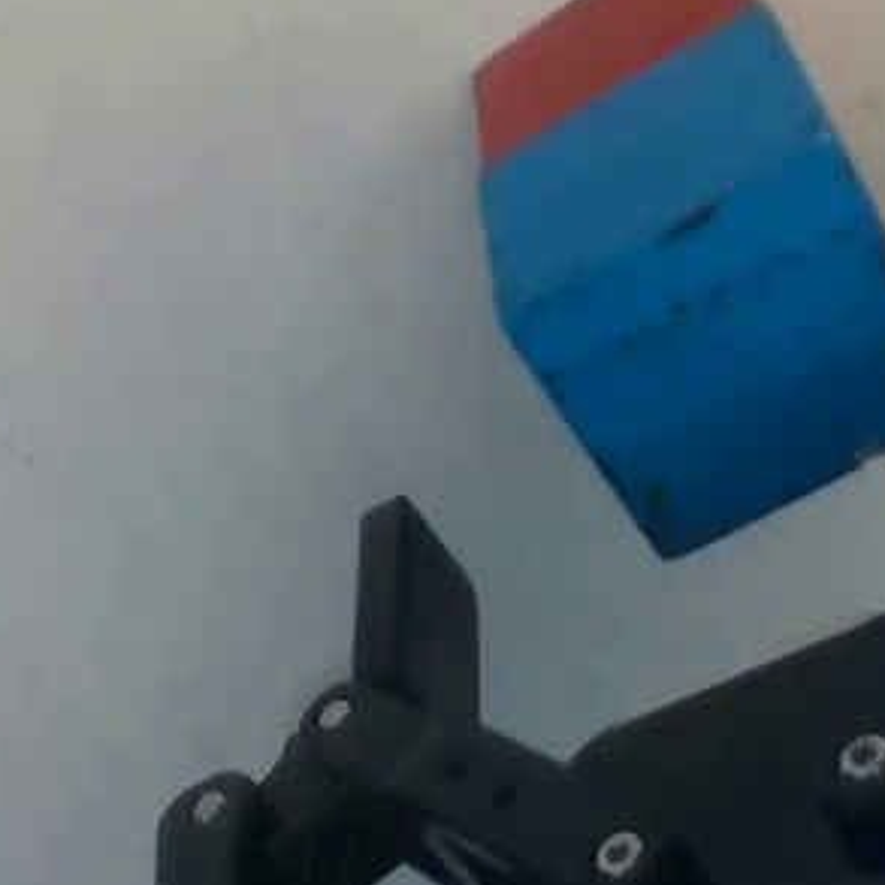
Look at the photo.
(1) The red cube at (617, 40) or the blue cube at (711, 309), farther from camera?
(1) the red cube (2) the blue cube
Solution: 1
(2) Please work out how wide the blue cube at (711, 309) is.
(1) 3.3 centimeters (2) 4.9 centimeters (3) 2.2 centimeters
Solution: 2
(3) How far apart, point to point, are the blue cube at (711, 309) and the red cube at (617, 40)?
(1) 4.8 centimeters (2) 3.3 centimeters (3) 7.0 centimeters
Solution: 3
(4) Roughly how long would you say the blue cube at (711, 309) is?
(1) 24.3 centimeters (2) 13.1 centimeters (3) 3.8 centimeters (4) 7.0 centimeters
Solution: 4
